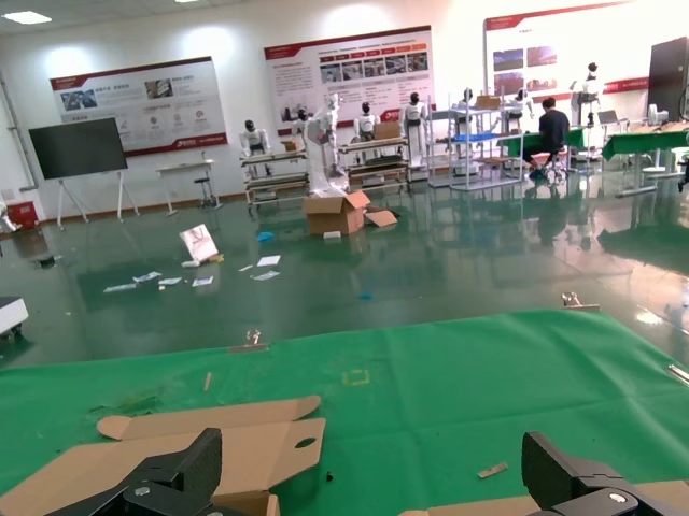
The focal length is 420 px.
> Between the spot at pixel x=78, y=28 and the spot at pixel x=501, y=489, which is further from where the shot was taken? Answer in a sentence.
The spot at pixel x=78, y=28, it's more distant.
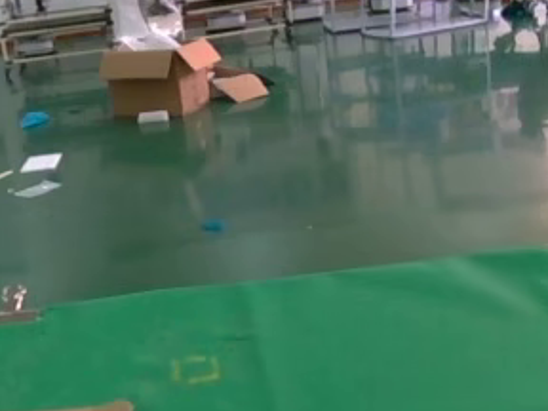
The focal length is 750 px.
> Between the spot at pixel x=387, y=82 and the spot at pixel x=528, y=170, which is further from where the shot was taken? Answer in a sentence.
The spot at pixel x=387, y=82, it's more distant.
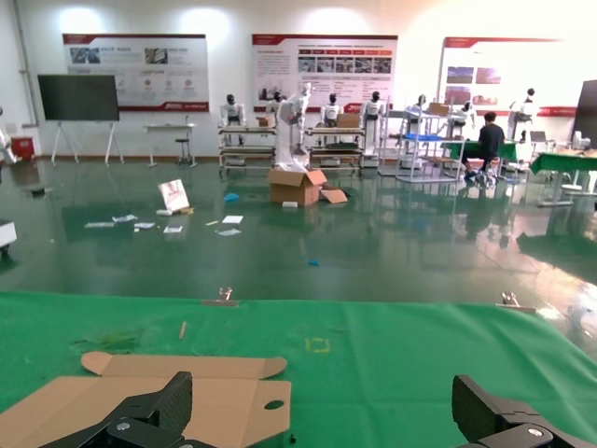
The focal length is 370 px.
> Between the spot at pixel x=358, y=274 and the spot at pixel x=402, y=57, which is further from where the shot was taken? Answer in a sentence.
The spot at pixel x=402, y=57, it's more distant.
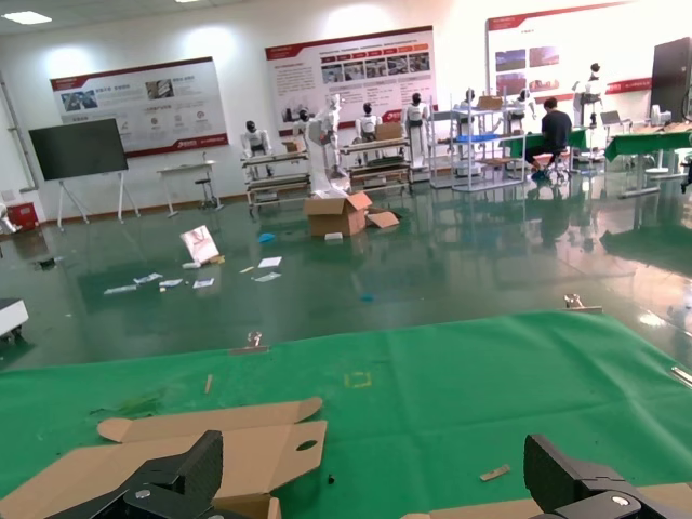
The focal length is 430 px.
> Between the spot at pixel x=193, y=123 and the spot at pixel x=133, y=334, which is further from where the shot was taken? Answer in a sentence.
The spot at pixel x=193, y=123, it's more distant.
